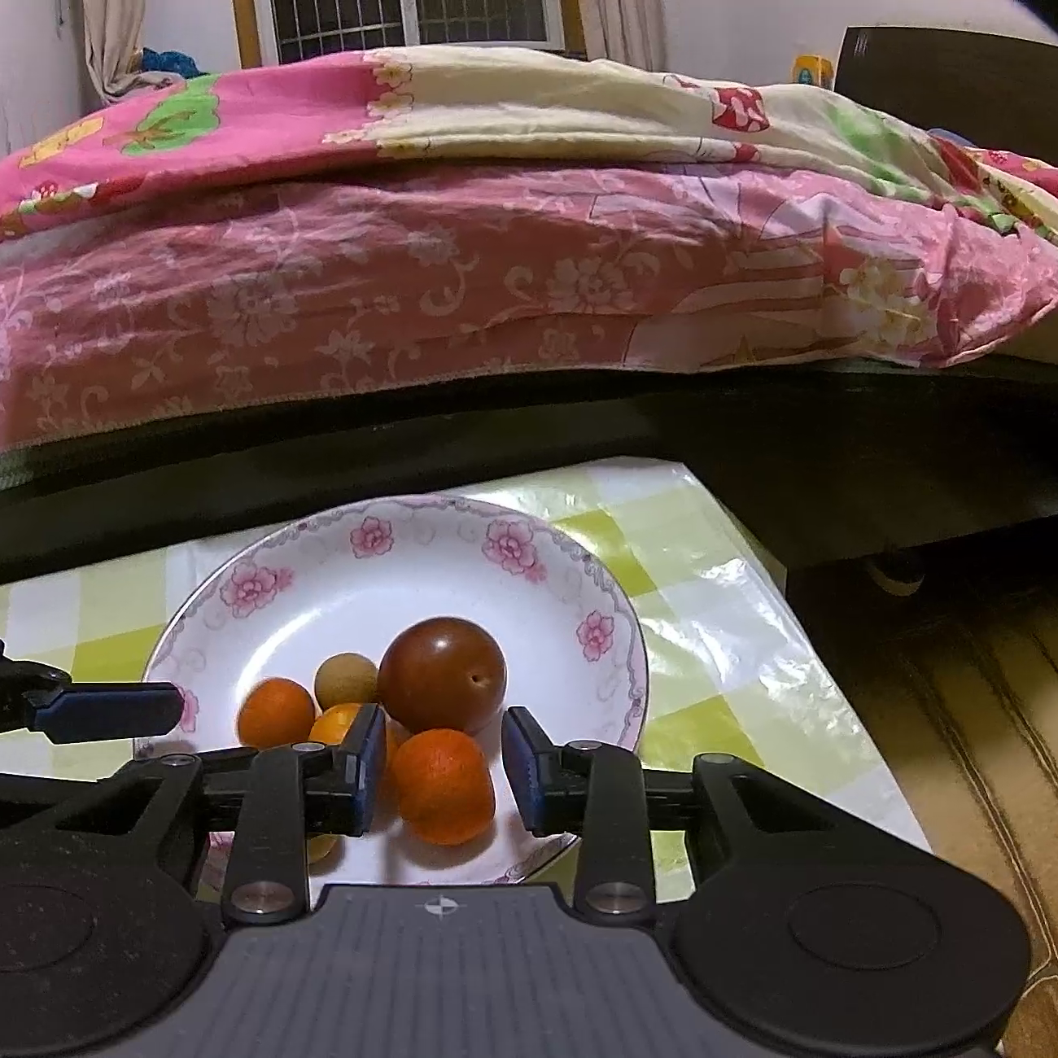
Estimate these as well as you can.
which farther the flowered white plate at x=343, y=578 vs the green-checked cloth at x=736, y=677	flowered white plate
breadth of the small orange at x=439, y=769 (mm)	28
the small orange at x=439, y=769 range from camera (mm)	166
